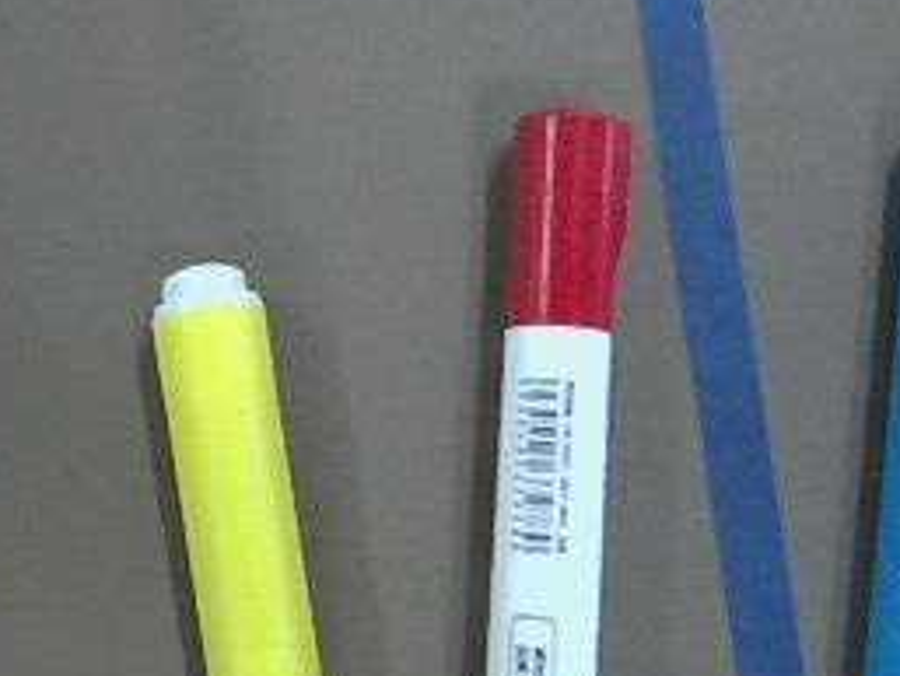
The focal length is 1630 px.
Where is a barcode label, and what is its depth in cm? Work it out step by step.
Position in the image: (541, 397)
Endpoints: (534, 552), (545, 381)
Size in the image = sqrt((545 - 534)**2 + (552 - 381)**2) = 171 px
Physical size ~ 2.4 cm
Depth = focal length * physical size / size in the image = 1630 * 2.4 / 171 = 22.9 cm
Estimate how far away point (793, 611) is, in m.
0.240
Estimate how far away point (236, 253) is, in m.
0.240
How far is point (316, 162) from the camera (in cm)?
24.2
